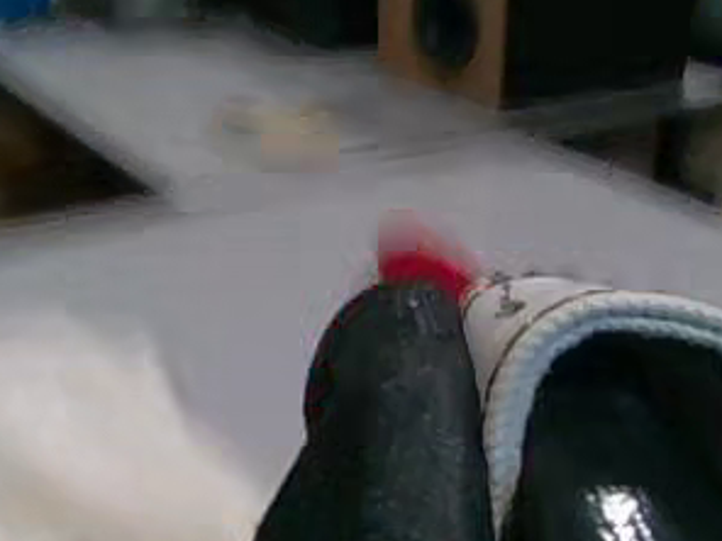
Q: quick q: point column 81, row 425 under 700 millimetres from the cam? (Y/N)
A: Y
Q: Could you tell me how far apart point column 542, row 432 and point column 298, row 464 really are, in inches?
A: Roughly 0.7 inches.
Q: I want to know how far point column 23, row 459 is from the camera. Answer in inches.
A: The depth is 16.3 inches.
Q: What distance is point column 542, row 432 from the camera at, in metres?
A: Approximately 0.067 metres.
